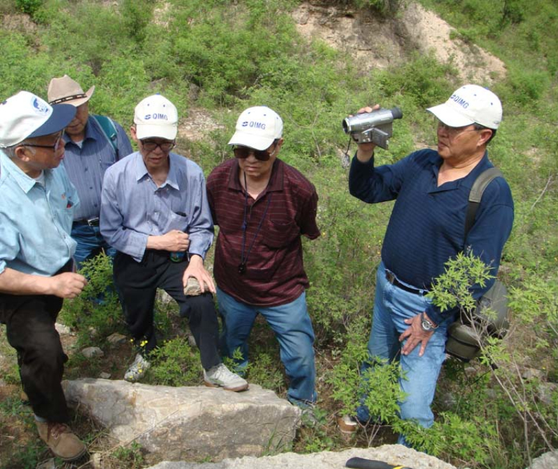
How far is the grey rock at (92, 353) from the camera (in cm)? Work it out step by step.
Opposite edges: (81, 353), (103, 351)
Real span ≈ 16.8 cm
Span in pixels = √((103 - 81)² + (353 - 351)²) = 22 px
Focal length ≈ 480 px
Depth = focal length · real span / span in pixels = 480 · 16.8 / 22 = 366.5 cm
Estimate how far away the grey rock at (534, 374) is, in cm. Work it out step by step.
Opposite edges: (522, 373), (544, 375)
Real span ≈ 19.1 cm
Span in pixels = √((544 - 522)² + (375 - 373)²) = 22 px
Depth = focal length · real span / span in pixels = 480 · 19.1 / 22 = 416.7 cm
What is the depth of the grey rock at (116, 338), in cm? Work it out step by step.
Opposite edges: (106, 342), (125, 335)
Real span ≈ 16.6 cm
Span in pixels = √((125 - 106)² + (342 - 335)²) = 20 px
Depth = focal length · real span / span in pixels = 480 · 16.6 / 20 = 398.4 cm
